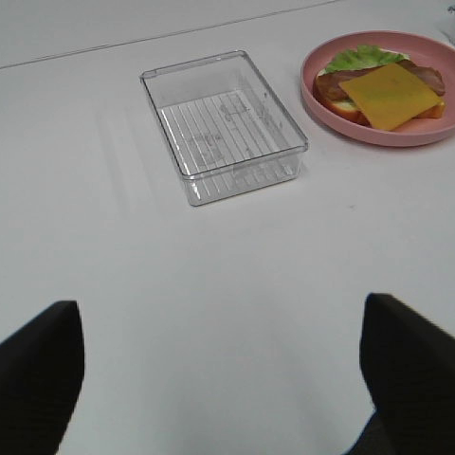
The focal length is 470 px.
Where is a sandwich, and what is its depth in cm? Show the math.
Pixel: (371, 85)
Edge pixels: (320, 71), (445, 107)
Size in pixels = sqrt((445 - 320)^2 + (107 - 71)^2) = 130 px
Physical size ≈ 15.0 cm
Depth = focal length * physical size / size in pixels = 470 * 15.0 / 130 = 54.2 cm
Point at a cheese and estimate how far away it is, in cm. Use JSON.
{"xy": [390, 95], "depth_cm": 54.0}
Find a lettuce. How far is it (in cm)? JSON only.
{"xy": [367, 56], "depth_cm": 59.7}
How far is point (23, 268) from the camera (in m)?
0.432
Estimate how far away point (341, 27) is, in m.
0.700
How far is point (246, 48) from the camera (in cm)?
67.1
